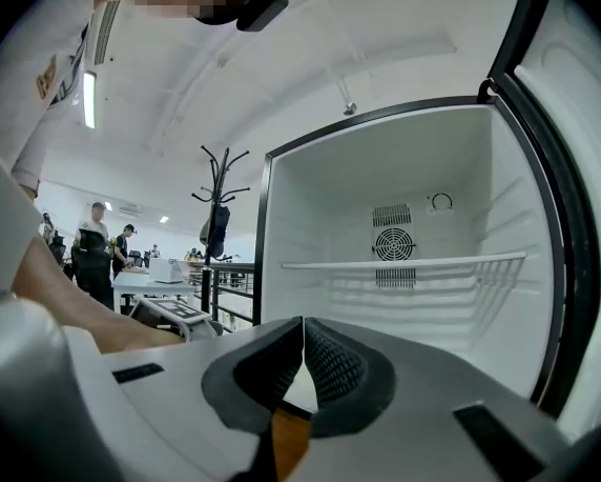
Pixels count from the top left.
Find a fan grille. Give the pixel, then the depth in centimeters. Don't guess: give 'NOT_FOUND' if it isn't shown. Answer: [392, 244], 36.3 cm
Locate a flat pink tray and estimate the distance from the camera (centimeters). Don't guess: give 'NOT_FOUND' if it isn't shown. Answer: NOT_FOUND
